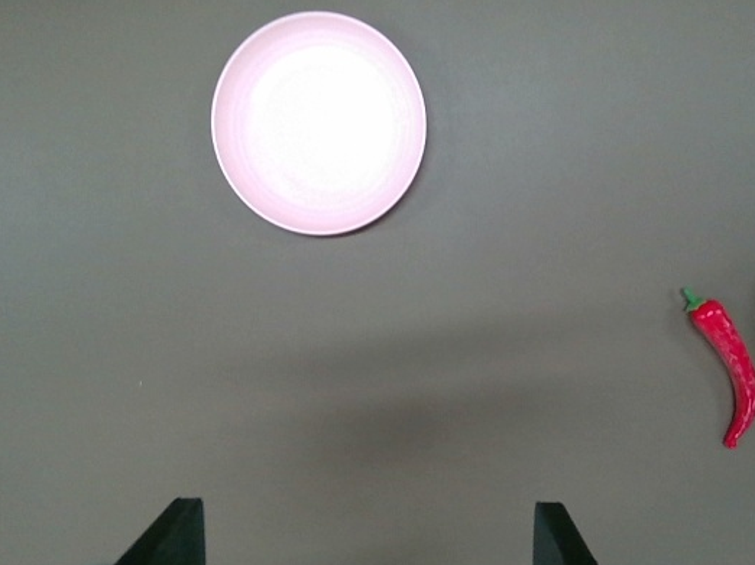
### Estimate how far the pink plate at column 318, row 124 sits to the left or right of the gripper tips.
Something like 7.3 cm left.

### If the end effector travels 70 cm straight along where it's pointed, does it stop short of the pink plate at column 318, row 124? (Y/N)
N.

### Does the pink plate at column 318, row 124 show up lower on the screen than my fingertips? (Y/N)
N.

